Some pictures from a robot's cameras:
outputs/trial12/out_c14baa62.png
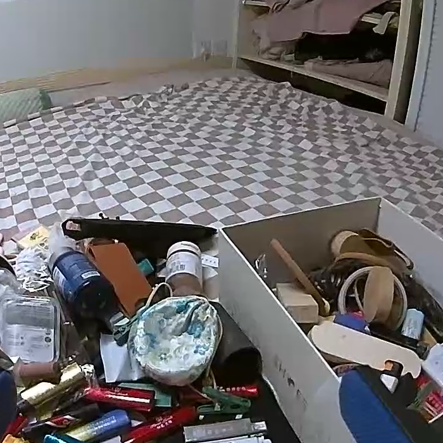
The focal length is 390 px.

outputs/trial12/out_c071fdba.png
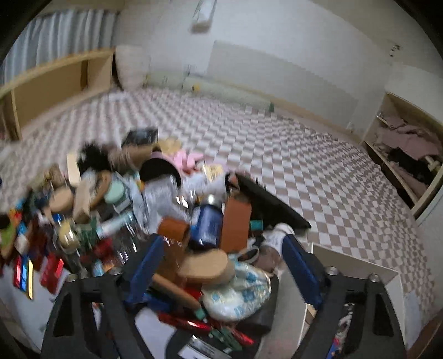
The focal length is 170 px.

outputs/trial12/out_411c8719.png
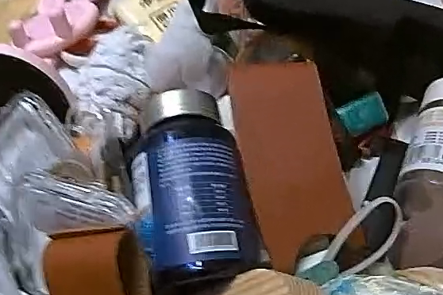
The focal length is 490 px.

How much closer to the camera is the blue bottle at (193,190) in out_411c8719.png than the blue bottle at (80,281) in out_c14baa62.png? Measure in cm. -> 20.0 centimetres
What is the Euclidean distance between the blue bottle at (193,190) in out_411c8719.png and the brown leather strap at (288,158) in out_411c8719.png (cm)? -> 4.9 centimetres
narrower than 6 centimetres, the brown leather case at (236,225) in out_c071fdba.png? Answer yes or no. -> yes
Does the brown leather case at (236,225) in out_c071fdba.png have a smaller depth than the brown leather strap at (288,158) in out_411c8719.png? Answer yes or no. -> no
